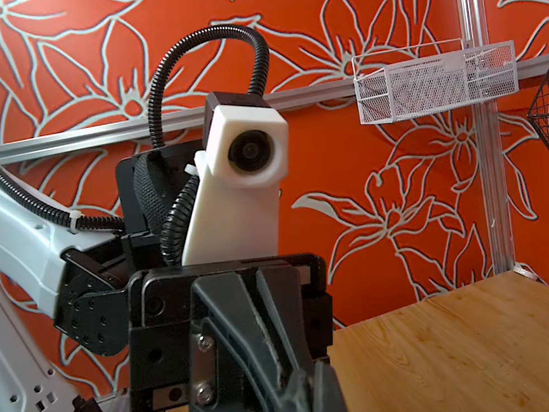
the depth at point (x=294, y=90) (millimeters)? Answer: 699 millimeters
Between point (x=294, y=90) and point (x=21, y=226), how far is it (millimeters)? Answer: 501 millimeters
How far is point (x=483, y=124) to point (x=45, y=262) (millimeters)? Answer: 805 millimeters
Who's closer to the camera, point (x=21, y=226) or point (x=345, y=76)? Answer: point (x=21, y=226)
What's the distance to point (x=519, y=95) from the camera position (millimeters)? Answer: 677 millimeters
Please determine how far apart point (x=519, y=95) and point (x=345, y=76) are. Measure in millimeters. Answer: 346 millimeters
